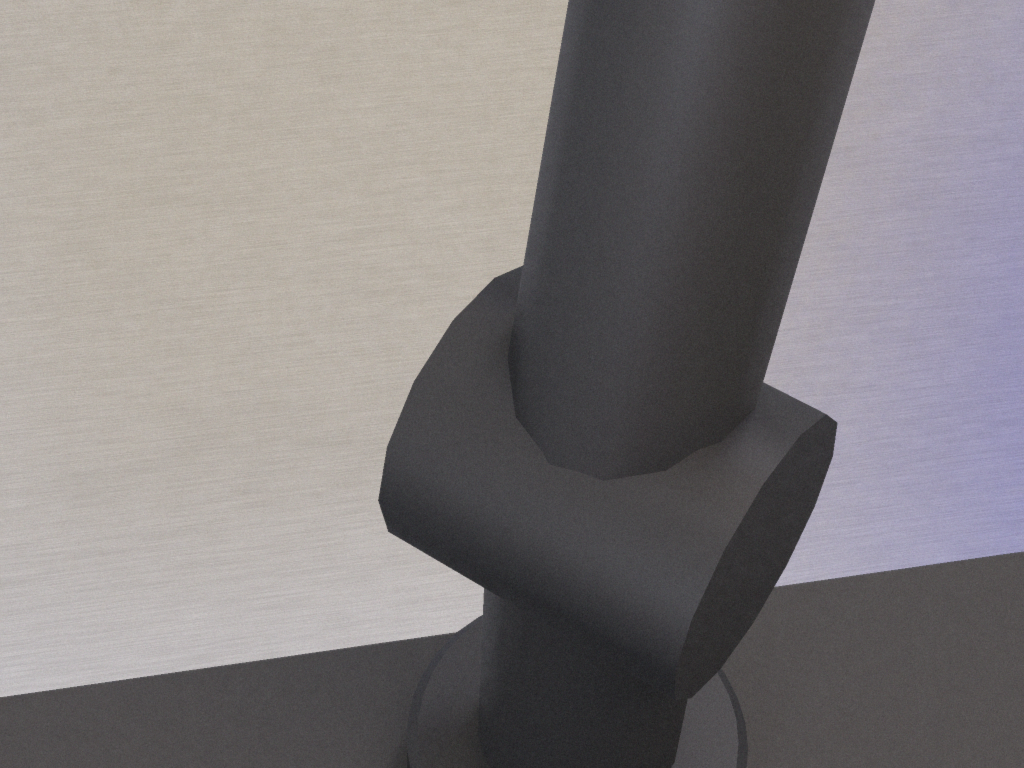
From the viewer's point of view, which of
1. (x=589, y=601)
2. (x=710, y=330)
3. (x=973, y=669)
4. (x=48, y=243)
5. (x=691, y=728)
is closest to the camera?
(x=710, y=330)

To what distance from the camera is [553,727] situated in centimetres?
59.9

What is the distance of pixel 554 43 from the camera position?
6.866ft

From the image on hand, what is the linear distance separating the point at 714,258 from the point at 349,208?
1.477 meters

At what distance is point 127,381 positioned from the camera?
68.69 inches

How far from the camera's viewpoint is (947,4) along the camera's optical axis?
216.5cm

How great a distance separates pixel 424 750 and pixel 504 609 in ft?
0.359

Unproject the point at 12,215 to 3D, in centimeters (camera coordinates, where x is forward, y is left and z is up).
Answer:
(188.3, 50.9, 17.2)

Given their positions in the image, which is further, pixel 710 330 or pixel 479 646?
pixel 479 646

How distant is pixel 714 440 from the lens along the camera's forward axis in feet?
1.648

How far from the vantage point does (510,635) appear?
1.895ft

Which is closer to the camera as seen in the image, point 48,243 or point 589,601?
point 589,601

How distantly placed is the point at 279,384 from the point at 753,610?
122.0cm

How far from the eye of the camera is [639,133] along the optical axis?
1.431 ft

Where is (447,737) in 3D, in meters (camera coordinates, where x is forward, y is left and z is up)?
(0.661, 0.023, -0.126)

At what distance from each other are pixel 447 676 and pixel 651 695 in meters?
0.112

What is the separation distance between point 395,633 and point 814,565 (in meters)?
0.375

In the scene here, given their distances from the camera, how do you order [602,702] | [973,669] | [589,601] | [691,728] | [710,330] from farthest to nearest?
1. [973,669]
2. [691,728]
3. [602,702]
4. [589,601]
5. [710,330]

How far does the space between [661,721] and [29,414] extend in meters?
1.216

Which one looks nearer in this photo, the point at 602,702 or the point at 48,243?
the point at 602,702

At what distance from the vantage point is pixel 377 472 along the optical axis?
1.685 metres

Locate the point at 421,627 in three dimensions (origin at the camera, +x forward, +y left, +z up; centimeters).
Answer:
(157.8, 7.7, -20.8)

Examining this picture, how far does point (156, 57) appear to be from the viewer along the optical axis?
6.733 ft
